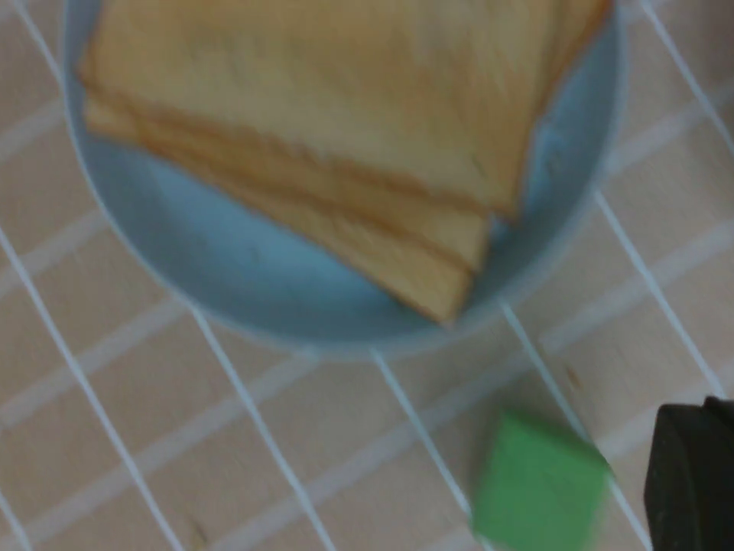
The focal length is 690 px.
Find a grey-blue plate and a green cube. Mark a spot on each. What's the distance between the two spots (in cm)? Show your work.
Grey-blue plate: pixel (249, 272), depth ≈ 24.6 cm
Green cube: pixel (545, 477), depth ≈ 21.1 cm
Offset across the image ≈ 11.8 cm
Depth offset = 24.6 - 21.1 = 3.5 cm
Distance = √(offset across the image² + depth offset²) = √(11.8² + 3.5²) = 12.3 cm
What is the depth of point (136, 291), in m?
0.256
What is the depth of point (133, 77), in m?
0.193
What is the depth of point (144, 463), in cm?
25.5
